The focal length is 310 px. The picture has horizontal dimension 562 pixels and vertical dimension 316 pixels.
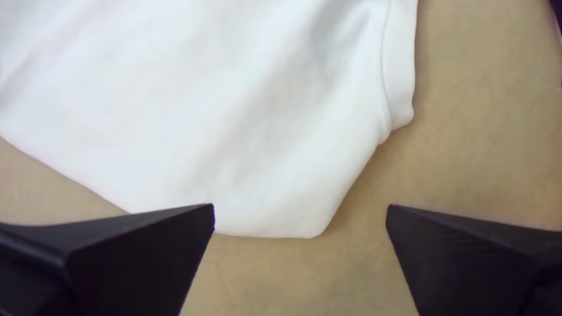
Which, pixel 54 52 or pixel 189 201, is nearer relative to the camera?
pixel 189 201

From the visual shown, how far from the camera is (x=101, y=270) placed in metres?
0.05

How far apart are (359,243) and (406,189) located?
4.7 cm

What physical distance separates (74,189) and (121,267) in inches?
8.19

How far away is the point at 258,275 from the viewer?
197 mm

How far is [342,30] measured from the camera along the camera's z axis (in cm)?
17.3

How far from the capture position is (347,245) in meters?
0.19

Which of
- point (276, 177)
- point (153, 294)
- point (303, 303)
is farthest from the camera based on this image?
point (303, 303)

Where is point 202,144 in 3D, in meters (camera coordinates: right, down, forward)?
(-0.047, -0.008, 0.178)

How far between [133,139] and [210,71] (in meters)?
0.07

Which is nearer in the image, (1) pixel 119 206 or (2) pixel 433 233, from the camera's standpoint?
(2) pixel 433 233

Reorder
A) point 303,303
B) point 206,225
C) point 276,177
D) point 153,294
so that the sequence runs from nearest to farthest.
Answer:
1. point 153,294
2. point 206,225
3. point 276,177
4. point 303,303

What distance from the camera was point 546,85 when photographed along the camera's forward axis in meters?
0.18

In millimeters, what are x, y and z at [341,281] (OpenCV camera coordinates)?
(39, 84, 191)

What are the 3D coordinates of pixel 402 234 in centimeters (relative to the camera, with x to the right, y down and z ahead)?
(4.2, 2.7, 9.8)

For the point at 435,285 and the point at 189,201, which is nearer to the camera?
the point at 435,285

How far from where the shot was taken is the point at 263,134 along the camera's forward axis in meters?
0.18

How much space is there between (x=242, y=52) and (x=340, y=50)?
0.06 metres

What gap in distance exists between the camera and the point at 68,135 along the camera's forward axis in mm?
201

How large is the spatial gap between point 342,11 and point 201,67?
0.317 feet

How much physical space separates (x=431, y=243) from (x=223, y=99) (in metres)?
0.14

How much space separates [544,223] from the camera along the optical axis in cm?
17.5

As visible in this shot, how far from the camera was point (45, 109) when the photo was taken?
20.4 centimetres
